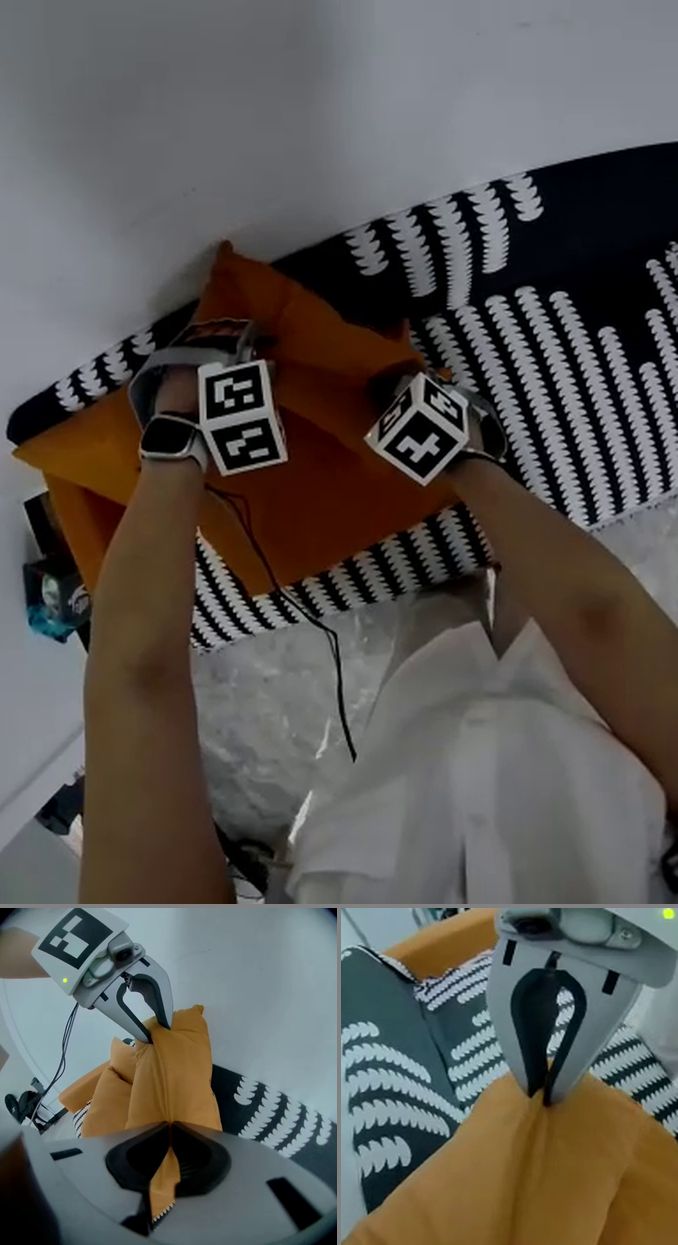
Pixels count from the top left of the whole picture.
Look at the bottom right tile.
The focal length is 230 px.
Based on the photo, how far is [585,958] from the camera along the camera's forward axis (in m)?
0.128

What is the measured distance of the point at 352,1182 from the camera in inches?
8.66

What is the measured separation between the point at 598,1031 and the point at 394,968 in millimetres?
776

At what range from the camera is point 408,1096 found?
0.364 metres

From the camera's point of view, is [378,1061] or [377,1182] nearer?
[377,1182]

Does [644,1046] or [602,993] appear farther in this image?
[644,1046]

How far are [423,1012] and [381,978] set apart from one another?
185mm

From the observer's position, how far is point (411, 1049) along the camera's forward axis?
489 mm

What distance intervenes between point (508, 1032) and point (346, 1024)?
380 millimetres

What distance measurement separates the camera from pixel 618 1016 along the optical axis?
0.134 meters

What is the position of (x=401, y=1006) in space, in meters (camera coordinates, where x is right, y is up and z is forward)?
(-0.280, 0.201, 0.603)

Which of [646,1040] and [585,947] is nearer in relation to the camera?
[585,947]

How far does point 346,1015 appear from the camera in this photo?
0.408m

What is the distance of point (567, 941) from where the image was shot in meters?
0.129

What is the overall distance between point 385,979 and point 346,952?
148 mm

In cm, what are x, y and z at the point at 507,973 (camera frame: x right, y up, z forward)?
(0.0, 6.7, 15.6)

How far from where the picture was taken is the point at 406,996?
692mm
